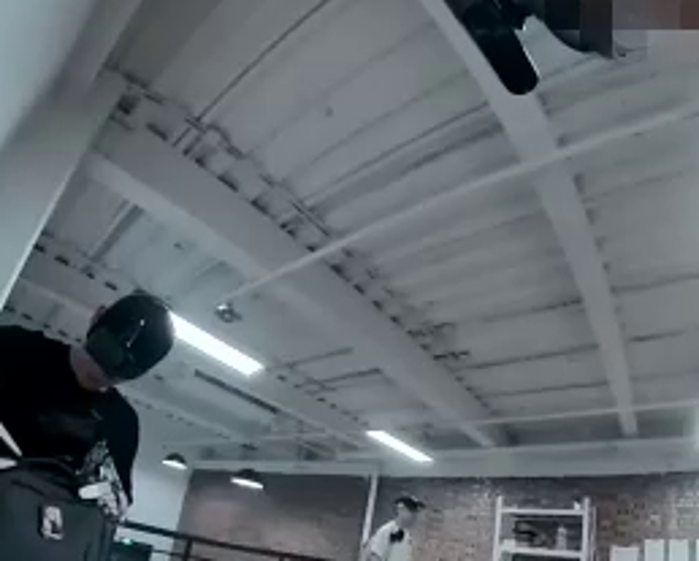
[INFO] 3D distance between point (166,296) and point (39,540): 3.4 metres.
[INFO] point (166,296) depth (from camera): 3.6 metres.
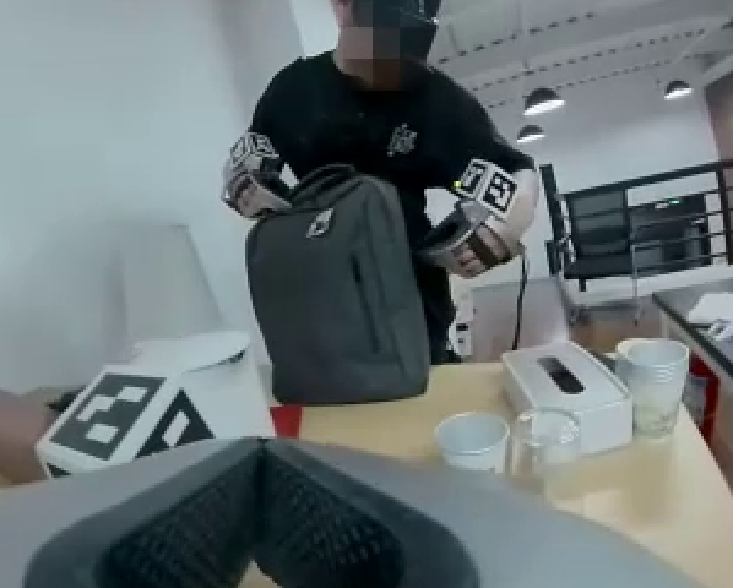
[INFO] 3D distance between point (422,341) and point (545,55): 5.5 metres.
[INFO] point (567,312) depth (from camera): 3.3 metres.
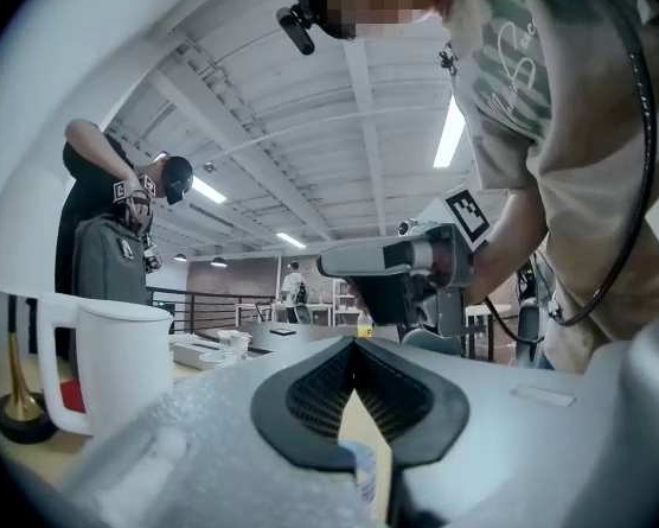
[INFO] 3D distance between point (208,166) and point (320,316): 4.6 metres.
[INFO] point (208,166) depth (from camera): 1.9 metres.
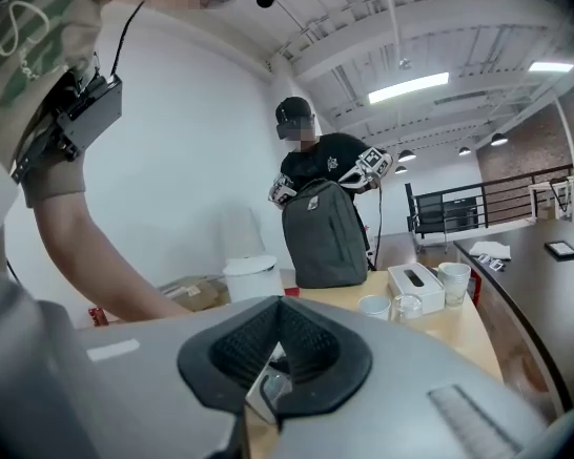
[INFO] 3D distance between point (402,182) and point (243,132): 5.6 metres.
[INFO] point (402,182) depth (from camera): 4.6 metres.
